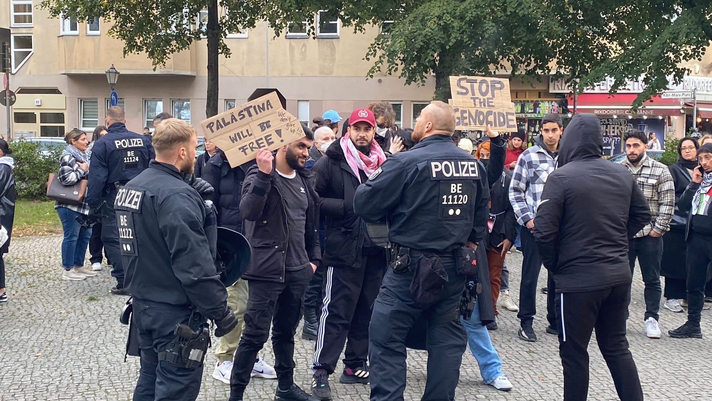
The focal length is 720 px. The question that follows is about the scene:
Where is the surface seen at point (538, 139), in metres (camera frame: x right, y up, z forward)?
(1.76, 0.58, 6.94)

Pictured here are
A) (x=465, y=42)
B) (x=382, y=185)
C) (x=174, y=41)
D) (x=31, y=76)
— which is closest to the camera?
(x=382, y=185)

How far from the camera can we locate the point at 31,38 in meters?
31.3

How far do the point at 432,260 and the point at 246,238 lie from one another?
1.30 metres

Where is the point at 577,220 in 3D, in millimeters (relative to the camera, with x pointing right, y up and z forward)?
(1381, -124, 4484)

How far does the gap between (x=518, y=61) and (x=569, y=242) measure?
1732 cm

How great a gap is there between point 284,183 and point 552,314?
3462mm

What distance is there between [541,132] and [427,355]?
2.42 metres

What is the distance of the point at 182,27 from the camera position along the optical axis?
22.8 metres

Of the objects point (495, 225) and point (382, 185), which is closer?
point (382, 185)

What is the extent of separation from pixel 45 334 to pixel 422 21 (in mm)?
13979

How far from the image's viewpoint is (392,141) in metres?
5.04

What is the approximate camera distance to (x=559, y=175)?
15.1 feet

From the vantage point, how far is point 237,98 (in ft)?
93.6

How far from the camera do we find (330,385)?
18.1ft

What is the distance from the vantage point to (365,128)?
5.38 m

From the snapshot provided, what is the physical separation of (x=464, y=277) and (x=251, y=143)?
5.55 ft

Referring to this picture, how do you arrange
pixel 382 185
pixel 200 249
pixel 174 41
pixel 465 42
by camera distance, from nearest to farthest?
pixel 200 249 → pixel 382 185 → pixel 465 42 → pixel 174 41

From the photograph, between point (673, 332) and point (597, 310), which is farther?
point (673, 332)

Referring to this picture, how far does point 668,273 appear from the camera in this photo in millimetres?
8250

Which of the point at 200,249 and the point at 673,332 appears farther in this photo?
the point at 673,332

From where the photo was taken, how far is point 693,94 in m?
25.8

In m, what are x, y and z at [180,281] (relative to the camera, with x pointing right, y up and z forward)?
(-0.90, -0.41, 3.67)
